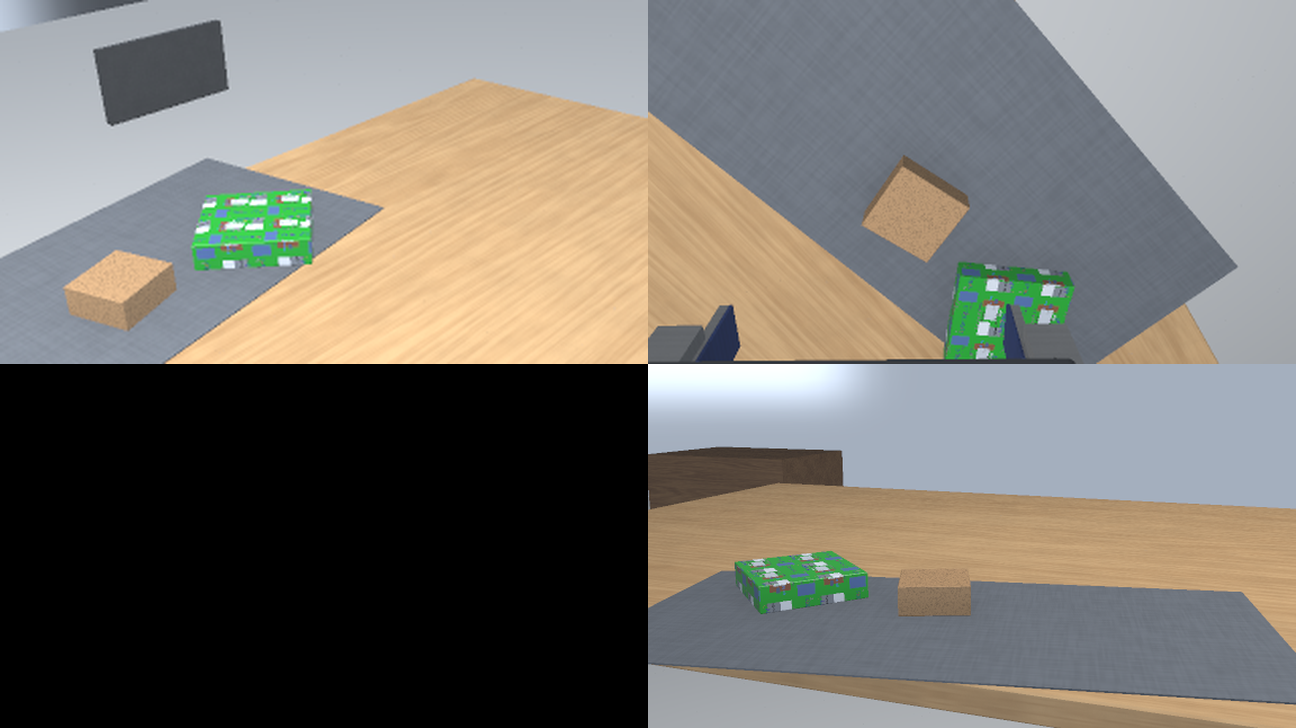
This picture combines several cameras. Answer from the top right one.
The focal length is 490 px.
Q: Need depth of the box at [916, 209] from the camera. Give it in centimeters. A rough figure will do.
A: About 48 centimeters.
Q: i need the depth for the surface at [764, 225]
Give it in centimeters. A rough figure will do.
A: About 51 centimeters.
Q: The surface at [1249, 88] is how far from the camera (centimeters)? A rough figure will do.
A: About 122 centimeters.
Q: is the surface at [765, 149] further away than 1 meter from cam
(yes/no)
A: No.
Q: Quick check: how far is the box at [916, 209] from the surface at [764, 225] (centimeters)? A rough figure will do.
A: About 17 centimeters.
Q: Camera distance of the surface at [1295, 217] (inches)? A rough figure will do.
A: About 54 inches.
